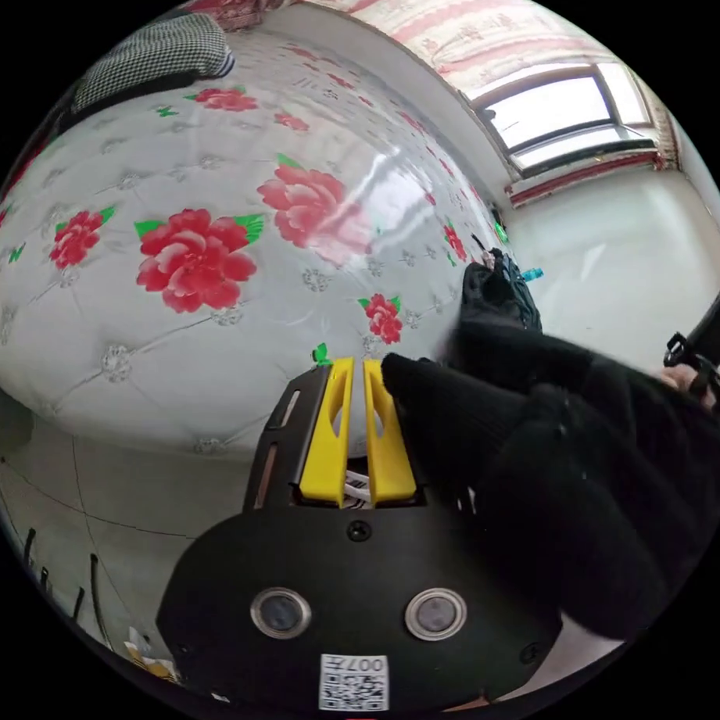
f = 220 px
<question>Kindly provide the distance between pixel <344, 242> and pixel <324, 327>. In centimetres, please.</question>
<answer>Just about 16.5 centimetres.</answer>
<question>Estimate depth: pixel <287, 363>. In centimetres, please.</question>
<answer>25.2 centimetres from the camera.</answer>
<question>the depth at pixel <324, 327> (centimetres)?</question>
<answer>Depth: 29.4 centimetres.</answer>
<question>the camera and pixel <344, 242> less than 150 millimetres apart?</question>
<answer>No</answer>
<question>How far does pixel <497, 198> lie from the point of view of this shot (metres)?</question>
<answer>Pixel <497, 198> sits about 1.748 metres away.</answer>
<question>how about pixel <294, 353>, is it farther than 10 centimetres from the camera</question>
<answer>Yes</answer>
